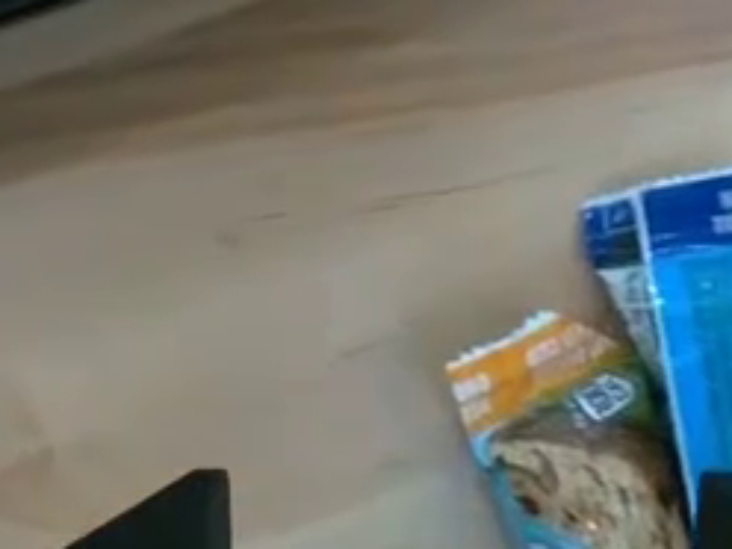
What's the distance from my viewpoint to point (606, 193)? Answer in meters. Around 0.169 m.
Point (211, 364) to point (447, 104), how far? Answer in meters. About 0.060 m, straight-line.
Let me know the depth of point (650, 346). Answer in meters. Point (650, 346) sits about 0.158 m away.
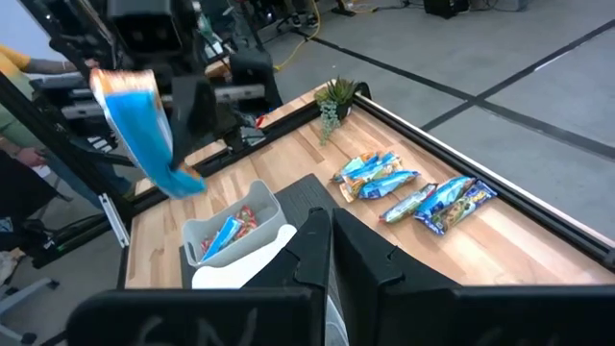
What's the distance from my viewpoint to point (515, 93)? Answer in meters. Around 2.011 m.
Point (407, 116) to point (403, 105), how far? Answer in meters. About 0.175 m, straight-line.
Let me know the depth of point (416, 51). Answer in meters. Point (416, 51) sits about 2.936 m away.
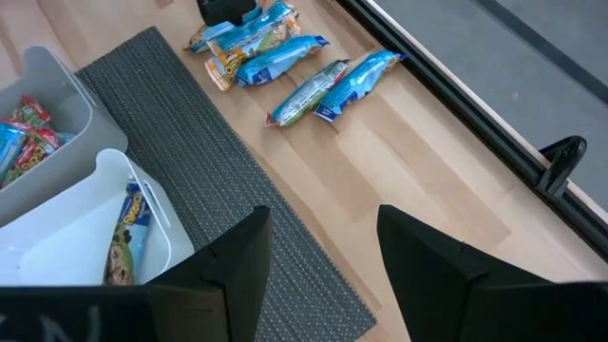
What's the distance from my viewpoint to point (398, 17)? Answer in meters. Around 1.449 m.
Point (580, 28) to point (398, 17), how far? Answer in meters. About 0.819 m, straight-line.
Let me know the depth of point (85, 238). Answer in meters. Point (85, 238) sits about 0.349 m away.
